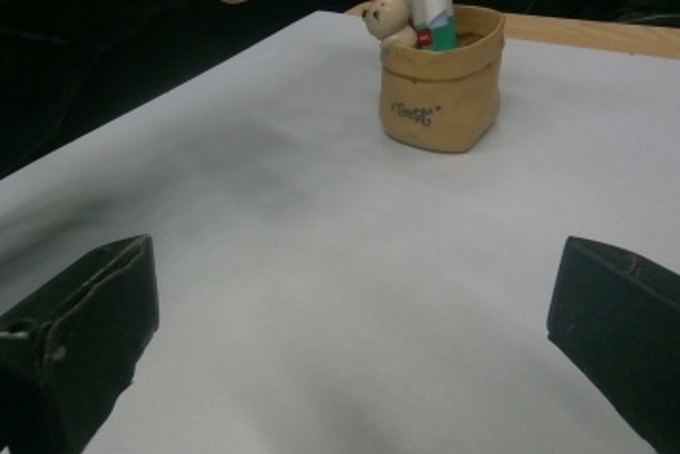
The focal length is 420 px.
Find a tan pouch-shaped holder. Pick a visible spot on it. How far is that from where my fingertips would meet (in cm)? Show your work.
Where the fingertips would meet: pixel (342, 253), depth ≈ 11.2 cm
Tan pouch-shaped holder: pixel (437, 85), depth ≈ 26.0 cm
Ahead = object depth - fingertip depth = 26.0 - 11.2 = 14.8 cm
Right of the fingertips ≈ 7.1 cm
Down from the fingertips ≈ -9.7 cm
Total distance = √(ahead² + right² + down²) = √(14.8² + 7.1² + (-9.7)²) = 19.1 cm
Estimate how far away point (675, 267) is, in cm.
19.6
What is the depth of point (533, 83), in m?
0.333
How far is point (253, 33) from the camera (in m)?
0.580
